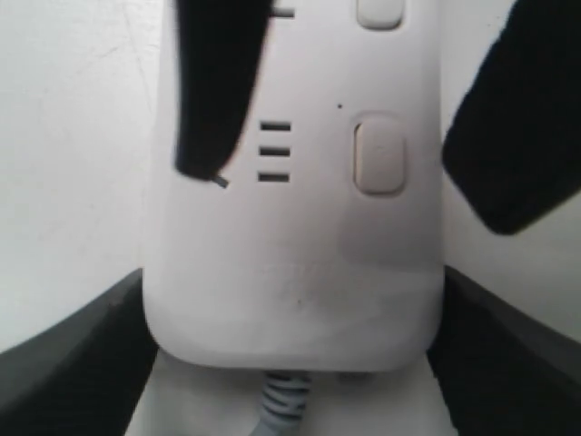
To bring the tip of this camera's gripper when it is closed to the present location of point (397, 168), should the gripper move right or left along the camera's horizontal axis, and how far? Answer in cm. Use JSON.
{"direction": "right", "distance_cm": 2.4}

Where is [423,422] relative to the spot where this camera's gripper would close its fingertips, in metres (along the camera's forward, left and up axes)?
(0.007, -0.036, -0.031)

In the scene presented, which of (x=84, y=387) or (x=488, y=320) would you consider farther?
(x=488, y=320)

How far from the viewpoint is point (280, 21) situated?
10.9 centimetres

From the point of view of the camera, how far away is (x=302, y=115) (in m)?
0.11

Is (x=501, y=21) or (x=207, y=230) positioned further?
(x=501, y=21)

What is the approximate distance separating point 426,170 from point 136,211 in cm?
8.2

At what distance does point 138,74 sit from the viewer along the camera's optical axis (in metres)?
0.14

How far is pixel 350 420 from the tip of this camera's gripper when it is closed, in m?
0.04

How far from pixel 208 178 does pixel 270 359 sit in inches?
1.69

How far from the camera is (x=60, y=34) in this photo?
0.14 m

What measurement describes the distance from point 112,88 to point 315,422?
114 millimetres

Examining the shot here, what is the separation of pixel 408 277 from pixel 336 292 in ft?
0.06

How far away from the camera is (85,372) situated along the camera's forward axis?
0.07 meters

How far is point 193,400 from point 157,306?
4.2 cm

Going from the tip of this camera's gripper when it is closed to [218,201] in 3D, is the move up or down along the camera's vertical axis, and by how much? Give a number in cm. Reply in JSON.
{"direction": "up", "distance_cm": 3.1}

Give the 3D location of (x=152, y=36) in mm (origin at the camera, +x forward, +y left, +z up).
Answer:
(139, 42, 50)

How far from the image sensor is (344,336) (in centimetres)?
9.9

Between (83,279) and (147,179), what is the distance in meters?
0.03

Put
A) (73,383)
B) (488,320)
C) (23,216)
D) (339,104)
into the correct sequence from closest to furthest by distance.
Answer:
1. (73,383)
2. (488,320)
3. (339,104)
4. (23,216)

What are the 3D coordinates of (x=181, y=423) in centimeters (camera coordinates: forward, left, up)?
(12.4, 3.0, -6.2)

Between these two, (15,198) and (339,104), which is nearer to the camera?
(339,104)

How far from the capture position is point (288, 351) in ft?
0.32

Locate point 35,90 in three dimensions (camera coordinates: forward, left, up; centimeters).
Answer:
(13.5, 7.6, 3.2)

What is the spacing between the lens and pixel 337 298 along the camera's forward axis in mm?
101

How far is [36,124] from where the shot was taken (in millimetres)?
133

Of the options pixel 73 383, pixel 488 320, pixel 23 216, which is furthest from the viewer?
pixel 23 216
